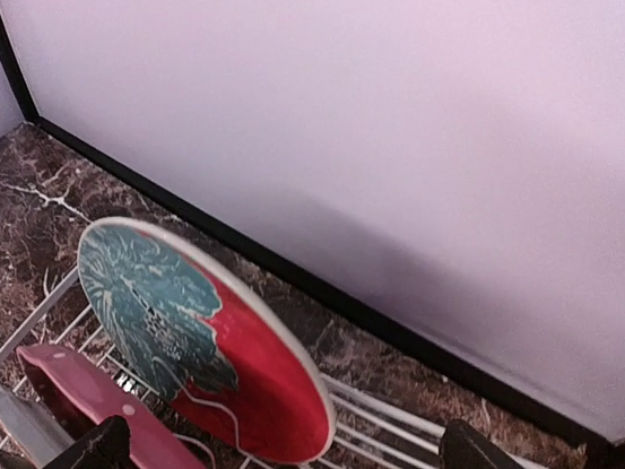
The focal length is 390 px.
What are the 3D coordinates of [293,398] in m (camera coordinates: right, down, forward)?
(-0.010, 0.096, 0.212)

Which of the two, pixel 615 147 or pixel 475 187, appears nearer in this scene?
pixel 615 147

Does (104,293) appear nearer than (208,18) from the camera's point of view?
Yes

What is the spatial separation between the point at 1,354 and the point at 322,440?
0.378m

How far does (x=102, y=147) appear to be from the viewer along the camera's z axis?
57.9 centimetres

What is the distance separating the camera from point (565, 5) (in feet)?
0.479

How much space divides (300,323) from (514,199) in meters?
0.239

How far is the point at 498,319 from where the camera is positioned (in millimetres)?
311

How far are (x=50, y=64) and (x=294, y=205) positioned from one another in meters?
0.523

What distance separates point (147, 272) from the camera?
226 mm

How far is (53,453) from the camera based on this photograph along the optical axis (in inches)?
4.84

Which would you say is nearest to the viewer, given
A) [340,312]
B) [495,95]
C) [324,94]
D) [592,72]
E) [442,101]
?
[592,72]

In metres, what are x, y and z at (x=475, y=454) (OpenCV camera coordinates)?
(0.039, 0.051, 0.075)

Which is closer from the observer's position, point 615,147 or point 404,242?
point 615,147

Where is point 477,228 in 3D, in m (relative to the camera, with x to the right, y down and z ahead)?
(0.123, -0.005, 0.272)

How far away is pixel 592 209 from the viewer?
204 mm

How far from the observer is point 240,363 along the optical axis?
22.9 centimetres

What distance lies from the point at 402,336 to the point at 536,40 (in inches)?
12.07

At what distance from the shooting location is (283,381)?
211 millimetres

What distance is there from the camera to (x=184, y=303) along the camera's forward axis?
22.4 cm

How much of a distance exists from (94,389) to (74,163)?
53.6cm

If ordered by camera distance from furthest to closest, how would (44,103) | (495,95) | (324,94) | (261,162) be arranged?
(44,103) → (261,162) → (324,94) → (495,95)

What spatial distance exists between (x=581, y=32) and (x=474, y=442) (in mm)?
198
